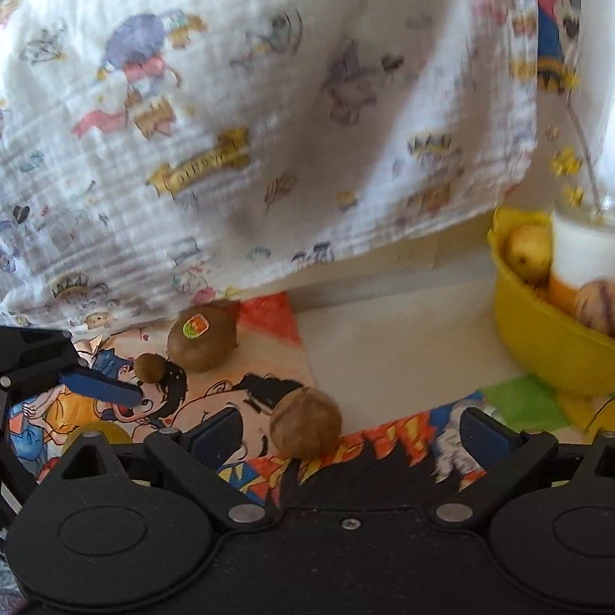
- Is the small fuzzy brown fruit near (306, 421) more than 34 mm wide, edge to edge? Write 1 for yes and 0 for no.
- 1
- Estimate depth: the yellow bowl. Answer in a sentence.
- The camera is separated from the yellow bowl by 220 mm.
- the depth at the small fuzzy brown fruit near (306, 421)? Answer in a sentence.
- From where the picture was taken, the small fuzzy brown fruit near (306, 421) is about 218 mm away.
